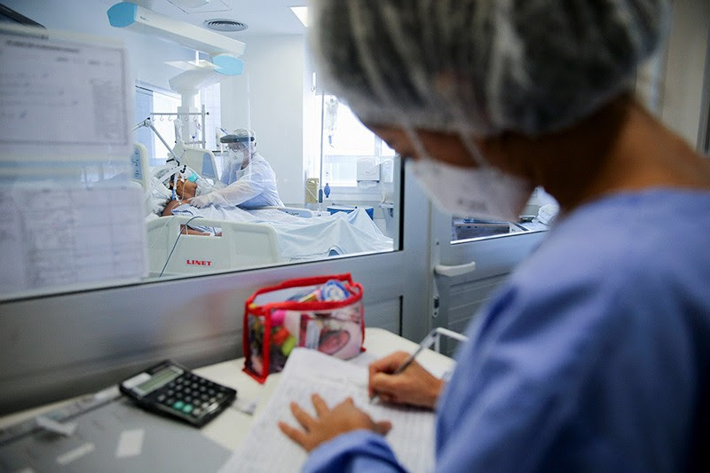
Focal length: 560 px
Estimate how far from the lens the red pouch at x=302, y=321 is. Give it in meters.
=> roughly 0.817 m
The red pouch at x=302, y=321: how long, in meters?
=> roughly 0.185 m
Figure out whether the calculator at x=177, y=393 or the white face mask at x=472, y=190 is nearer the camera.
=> the white face mask
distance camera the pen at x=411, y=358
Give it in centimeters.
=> roughly 74.4 cm
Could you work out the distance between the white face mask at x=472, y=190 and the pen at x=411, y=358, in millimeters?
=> roughly 279 mm
